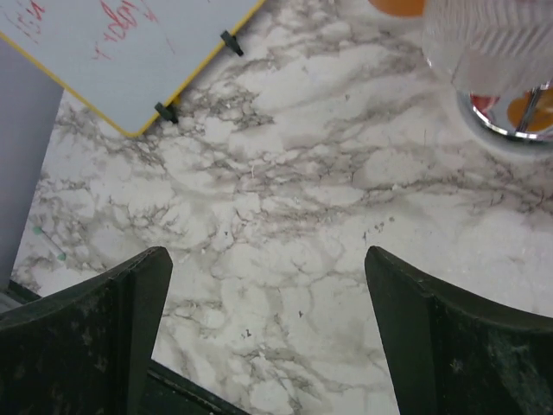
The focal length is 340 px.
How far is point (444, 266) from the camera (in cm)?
35.2
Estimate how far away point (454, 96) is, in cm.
37.4
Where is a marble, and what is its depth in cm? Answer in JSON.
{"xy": [320, 147], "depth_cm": 43.8}
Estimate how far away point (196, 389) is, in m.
0.463
